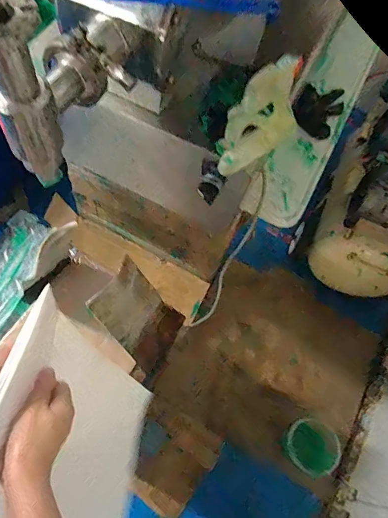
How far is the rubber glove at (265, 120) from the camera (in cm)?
41.6
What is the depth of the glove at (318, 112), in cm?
65.4
